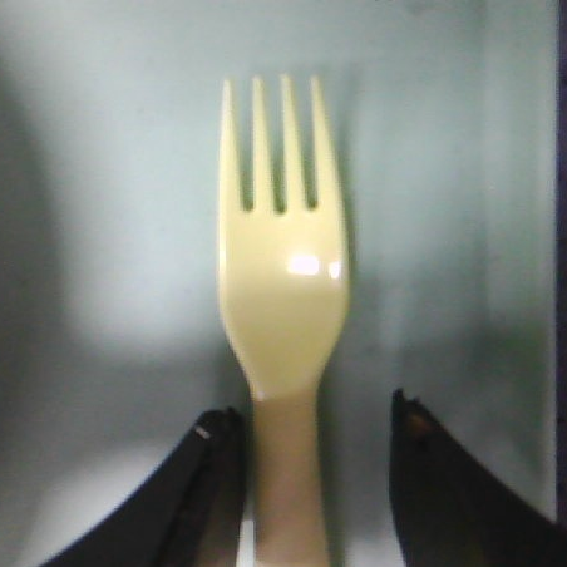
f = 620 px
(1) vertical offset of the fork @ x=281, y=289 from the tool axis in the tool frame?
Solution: up by 0.029 metres
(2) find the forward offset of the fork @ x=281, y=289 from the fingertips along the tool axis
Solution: 0.012 metres
